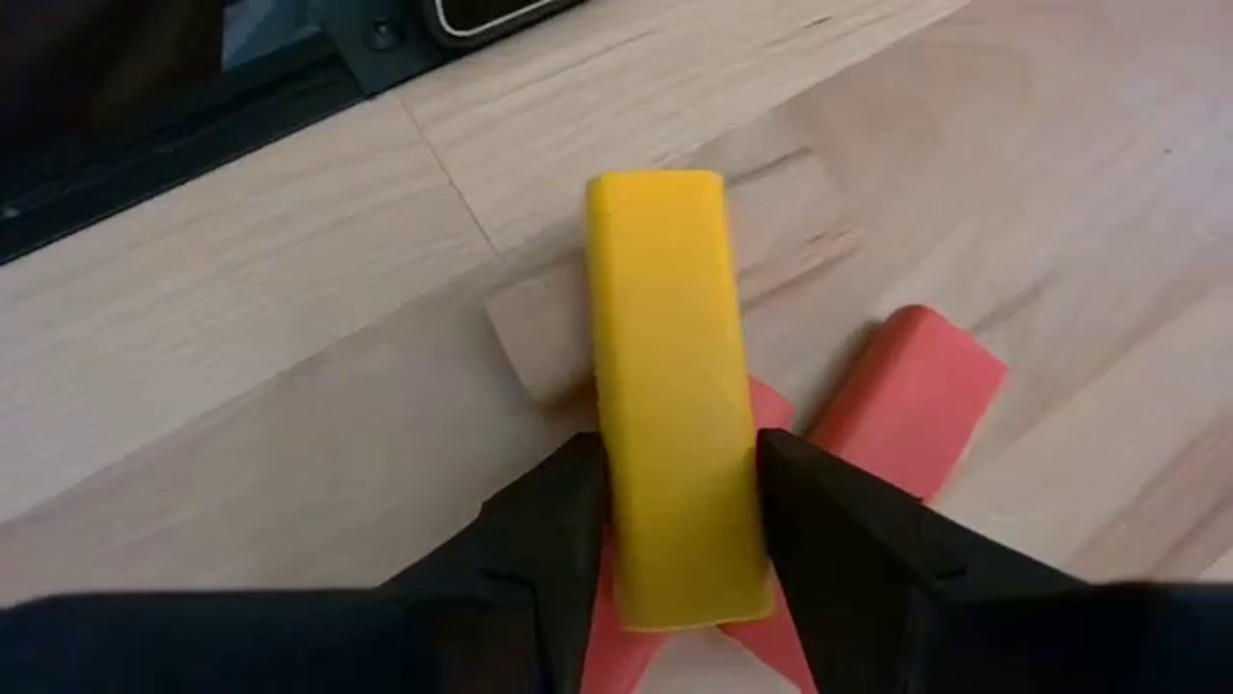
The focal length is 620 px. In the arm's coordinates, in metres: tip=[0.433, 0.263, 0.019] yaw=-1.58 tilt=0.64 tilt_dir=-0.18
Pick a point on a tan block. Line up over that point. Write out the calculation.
Tan block: at (550, 319)
Spot straight below the gripper: (679, 455)
Gap right in the image ≈ -0.023 m
Gap up in the image ≈ 0.023 m
Image right, in the arm's axes = (cos(yaw), sin(yaw)) = (cos(-1.58), sin(-1.58)) = (-0.009, -1.000)
Image up, in the arm's axes = (-sin(yaw), cos(yaw)) = (1.000, -0.009)
Move = gap right × image right + gap up × image up = -0.023 × (-0.009, -1.000) + 0.023 × (1.000, -0.009) = (0.023, 0.023) m
Goal = tip + move = (0.433, 0.263) + (0.023, 0.023) = (0.456, 0.286) m
Distance to move = √(0.023² + 0.023²) = 0.033 m
Lined up before moving (within 0.02 m)? 0.033 ≥ 0.02, so no
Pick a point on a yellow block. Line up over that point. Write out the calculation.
Yellow block: at (665, 405)
Spot straight below the gripper: (679, 455)
Gap right in the image ≈ -0.005 m
Gap up in the image ≈ 0.006 m
Image right, in the arm's axes = (cos(yaw), sin(yaw)) = (cos(-1.58), sin(-1.58)) = (-0.009, -1.000)
Image up, in the arm's axes = (-sin(yaw), cos(yaw)) = (1.000, -0.009)
Move = gap right × image right + gap up × image up = -0.005 × (-0.009, -1.000) + 0.006 × (1.000, -0.009) = (0.006, 0.005) m
Goal = tip + move = (0.433, 0.263) + (0.006, 0.005) = (0.439, 0.268) m
Distance to move = √(0.006² + 0.005²) = 0.008 m
Lined up before moving (within 0.02 m)? 0.008 < 0.02, so yes
